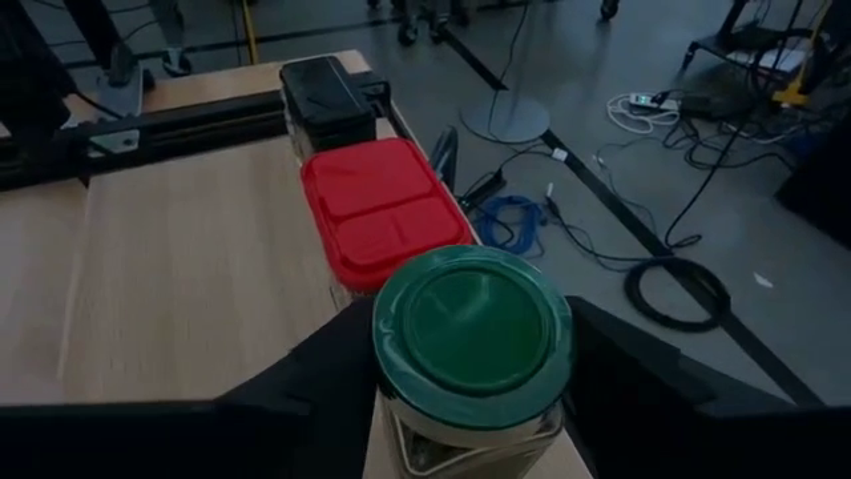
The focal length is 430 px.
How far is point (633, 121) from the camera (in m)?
1.950
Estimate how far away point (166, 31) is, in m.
1.936
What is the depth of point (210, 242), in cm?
24.4
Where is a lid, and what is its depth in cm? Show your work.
Pixel: (386, 210)
Opposite edges: (321, 235), (435, 176)
Apparent span = √((435 - 321)² + (235 - 176)²) = 128 px
Physical span ≈ 4.8 cm
Depth = focal length × physical span / apparent span = 430 × 4.8 / 128 = 16.1 cm
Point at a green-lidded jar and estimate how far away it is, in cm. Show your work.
Pixel: (471, 318)
Opposite edges: (472, 246), (472, 446)
Apparent span = 446 - 246 = 200 px
Physical span ≈ 4.3 cm
Depth = focal length × physical span / apparent span = 430 × 4.3 / 200 = 9.2 cm
